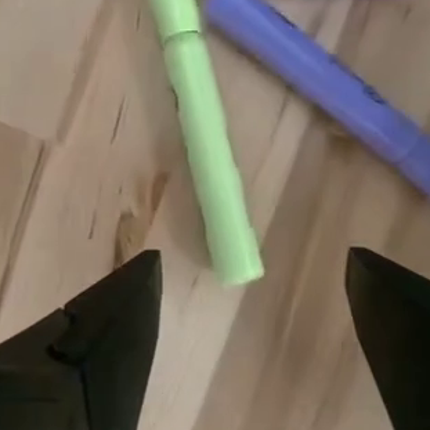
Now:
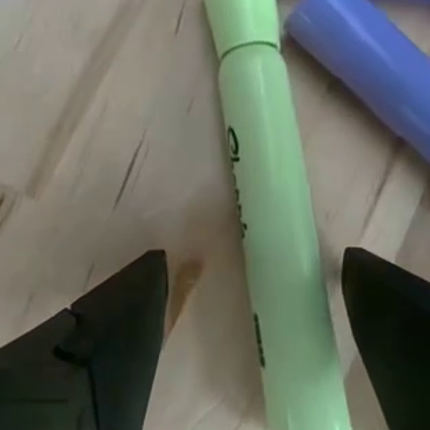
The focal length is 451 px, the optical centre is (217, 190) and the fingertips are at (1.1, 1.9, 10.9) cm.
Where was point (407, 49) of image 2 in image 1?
[281, 23]
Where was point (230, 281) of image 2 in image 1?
[186, 184]
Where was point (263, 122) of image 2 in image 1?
[192, 89]
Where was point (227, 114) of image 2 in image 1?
[171, 82]
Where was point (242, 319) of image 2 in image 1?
[194, 208]
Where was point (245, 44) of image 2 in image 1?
[176, 34]
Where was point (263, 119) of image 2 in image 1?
[192, 87]
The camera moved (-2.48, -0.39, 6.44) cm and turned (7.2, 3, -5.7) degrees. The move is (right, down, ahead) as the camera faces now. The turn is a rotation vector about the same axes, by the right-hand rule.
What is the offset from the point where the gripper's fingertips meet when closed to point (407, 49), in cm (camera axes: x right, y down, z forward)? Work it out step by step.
In image 1: (281, 23)
Lens distortion: small
Without the rotation = (281, 23) rotated by (-7.2, -3, 5.7) degrees = (268, 91)
Shift in x = 268 - 407 = -139 px
Pixels from centre = 268 - 217 = 51 px
Depth = (focal length × move right - pixels from centre × move ahead) / shift = (451 × (-2.48) - 51 × 6.44) / (-139) = (-1118.48 - 328.44) / (-139) = -1446.92 / (-139) = 10.4 cm
Right of the camera = (x - centre x) × depth / focal length = (407 - 217) × 10.4 / 451 = 4.4 cm
Down from the camera = (y - centre y) × depth / focal length = (49 - 190) × 10.4 / 451 = -3.3 cm
From the fingertips = (right, down, depth) - fingertips = (4.4, -3.3, 10.4) - (1.1, 1.9, 10.9) = (3.3, -5.2, -0.5) cm
If I closed now, would that point be between the fingertips? no
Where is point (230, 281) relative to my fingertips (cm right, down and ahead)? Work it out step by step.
In image 1: (186, 184)
Lens distortion: small
Without the rotation = (186, 184) rotated by (-7.2, -3, 5.7) degrees = (160, 237)
Shift in x = 160 - 230 = -70 px
Pixels from centre = 160 - 217 = -57 px
Depth = (focal length × move right - pixels from centre × move ahead) / shift = (451 × (-2.48) - (-57) × 6.44) / (-70) = (-1118.48 - (-367.08)) / (-70) = -751.4 / (-70) = 10.7 cm
Right of the camera = (x - centre x) × depth / focal length = (230 - 217) × 10.7 / 451 = 0.3 cm
Down from the camera = (y - centre y) × depth / focal length = (281 - 190) × 10.7 / 451 = 2.2 cm
From the fingertips = (right, down, depth) - fingertips = (0.3, 2.2, 10.7) - (1.1, 1.9, 10.9) = (-0.8, 0.3, -0.2) cm
If I closed now, would that point be between the fingertips? yes
